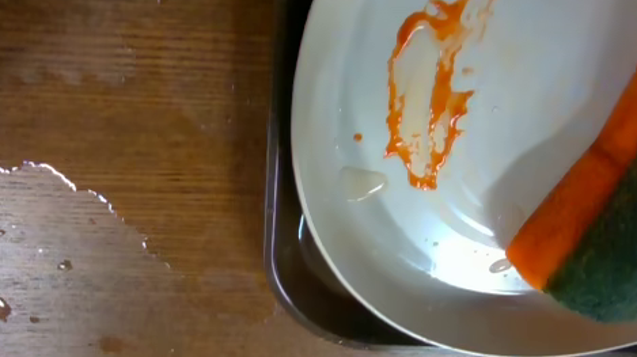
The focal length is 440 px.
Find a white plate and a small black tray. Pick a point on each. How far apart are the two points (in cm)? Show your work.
White plate: at (413, 242), depth ≈ 16.4 cm
Small black tray: at (313, 296), depth ≈ 17.0 cm
Gap across the image ≈ 4.3 cm
Depth gap = 17.0 - 16.4 = 0.6 cm
Straight-line distance = √(gap across the image² + depth gap²) = √(4.3² + 0.6²) = 4.3 cm
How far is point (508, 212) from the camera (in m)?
0.16
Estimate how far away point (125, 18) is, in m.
0.13
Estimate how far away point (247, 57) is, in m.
0.13
